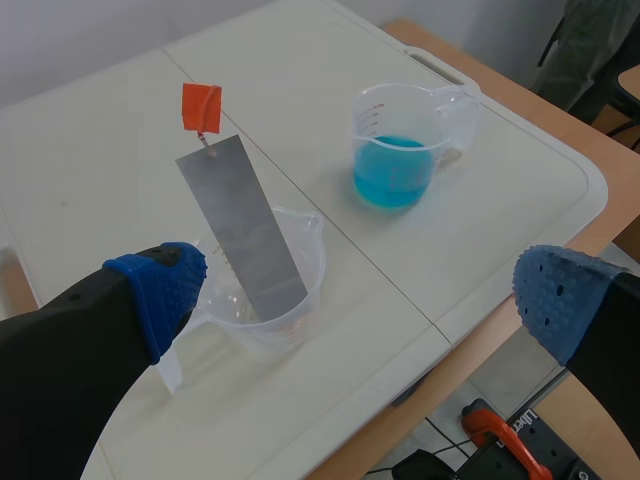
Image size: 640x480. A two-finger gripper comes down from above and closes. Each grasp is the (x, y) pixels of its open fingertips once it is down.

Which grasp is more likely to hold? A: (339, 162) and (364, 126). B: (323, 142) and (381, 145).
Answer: B

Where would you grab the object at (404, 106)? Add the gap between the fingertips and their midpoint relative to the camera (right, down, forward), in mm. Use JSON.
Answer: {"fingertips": [[344, 148], [446, 156]], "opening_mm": 90, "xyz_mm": [63, -85, 349]}

